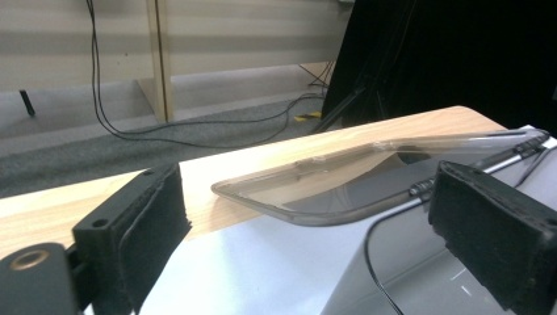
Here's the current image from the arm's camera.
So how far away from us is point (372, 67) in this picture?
1306 millimetres

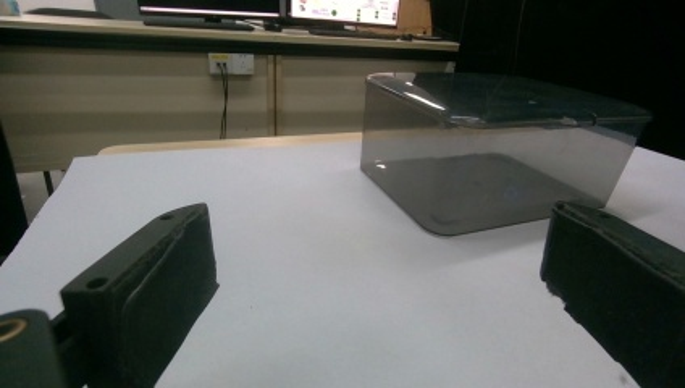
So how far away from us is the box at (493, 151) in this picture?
264 millimetres

